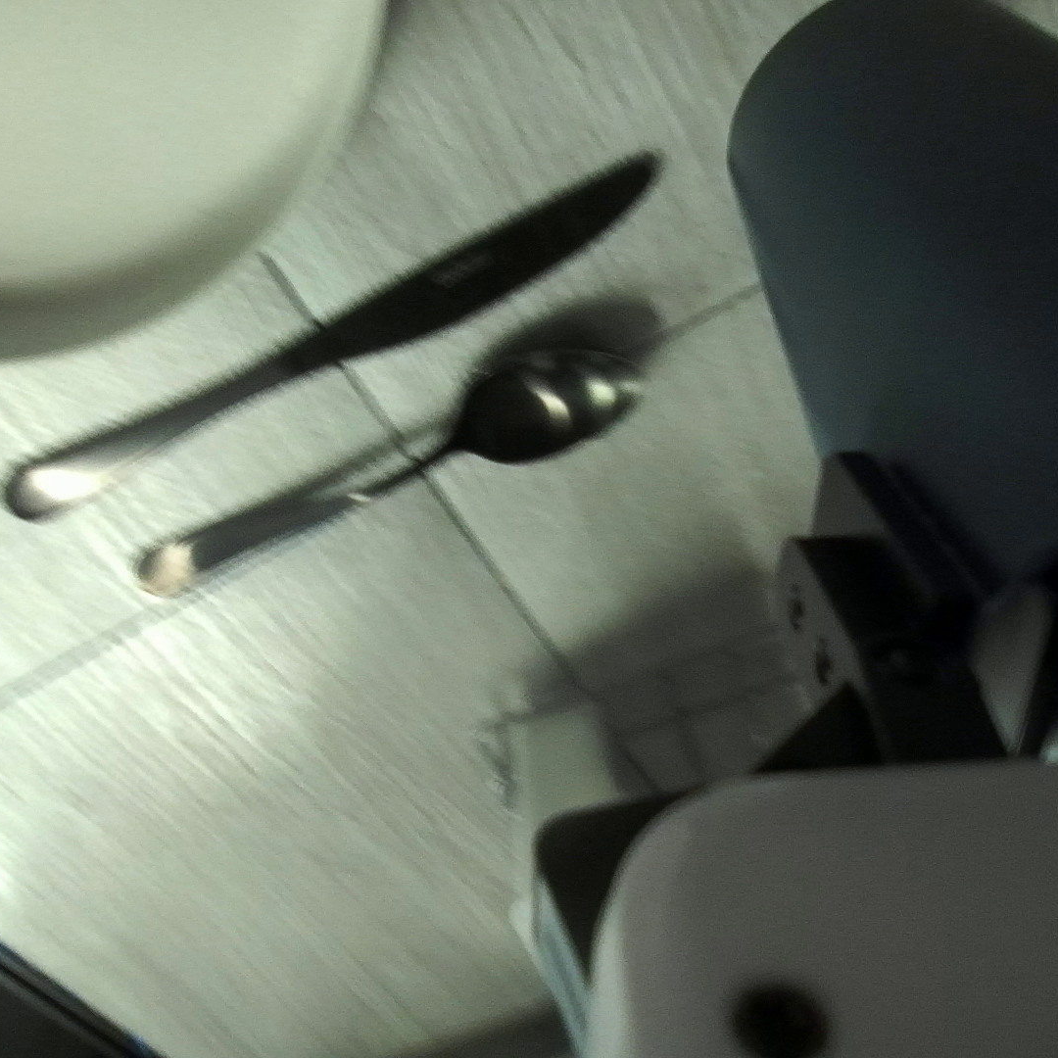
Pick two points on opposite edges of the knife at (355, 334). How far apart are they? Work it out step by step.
Physical span ≈ 24.1 cm
Endpoints: (9, 509), (648, 187)
Apparent span = √((648 − 9)² + (509 − 187)²) = 716 px
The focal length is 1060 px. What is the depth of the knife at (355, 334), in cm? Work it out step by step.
Distance = focal length × physical span ÷ apparent span = 1060 × 24.1 ÷ 716 = 35.7 cm
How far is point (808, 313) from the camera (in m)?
0.16
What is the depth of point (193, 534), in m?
0.38
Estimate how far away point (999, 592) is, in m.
0.12
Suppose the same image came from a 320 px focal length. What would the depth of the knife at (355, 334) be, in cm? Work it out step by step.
Distance = focal length × physical span ÷ apparent span = 320 × 24.1 ÷ 716 = 10.8 cm
